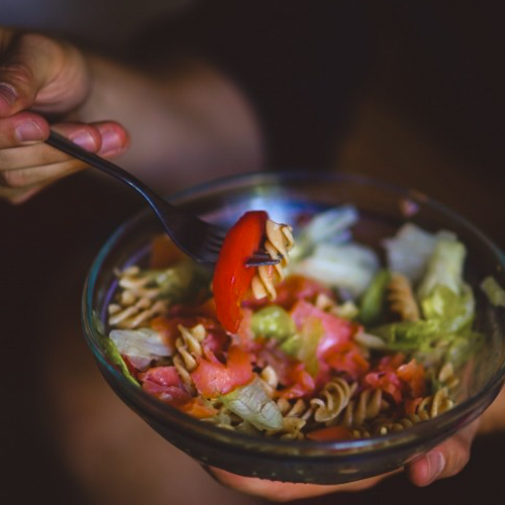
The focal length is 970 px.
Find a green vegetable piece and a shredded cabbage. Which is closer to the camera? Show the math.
Green vegetable piece: pixel (111, 350), depth ≈ 41.8 cm
Shredded cabbage: pixel (340, 266), depth ≈ 50.2 cm
Depths: 41.8 < 50.2
Answer: green vegetable piece
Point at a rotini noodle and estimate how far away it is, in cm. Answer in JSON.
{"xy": [274, 249], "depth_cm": 41.8}
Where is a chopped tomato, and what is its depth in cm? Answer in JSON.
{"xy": [236, 268], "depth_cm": 41.4}
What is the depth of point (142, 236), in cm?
49.5
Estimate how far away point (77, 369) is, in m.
0.64
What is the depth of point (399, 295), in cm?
47.5
